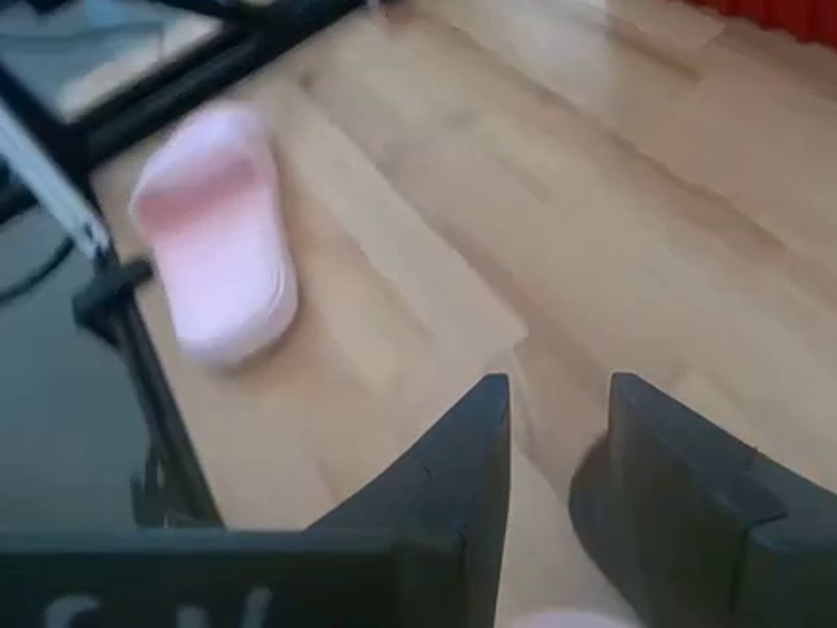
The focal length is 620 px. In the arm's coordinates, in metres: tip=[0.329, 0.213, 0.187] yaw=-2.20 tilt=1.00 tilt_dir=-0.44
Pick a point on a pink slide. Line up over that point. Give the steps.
Pink slide: at (203, 200)
Spot straight below the gripper: (660, 584)
Error right in the image ≈ -0.282 m
Error up in the image ≈ 0.255 m
Image right, in the arm's axes = (cos(yaw), sin(yaw)) = (cos(-2.20), sin(-2.20)) = (-0.589, -0.808)
Image up, in the arm's axes = (-sin(yaw), cos(yaw)) = (0.808, -0.589)
Move = error right × image right + error up × image up = -0.282 × (-0.589, -0.808) + 0.255 × (0.808, -0.589) = (0.372, 0.078) m
New position = tip + move = (0.329, 0.213) + (0.372, 0.078) = (0.701, 0.291) m
Length of the move = √(0.372² + 0.078²) = 0.380 m
Lined up before moving (within 0.02 m)? 0.380 ≥ 0.02, so no
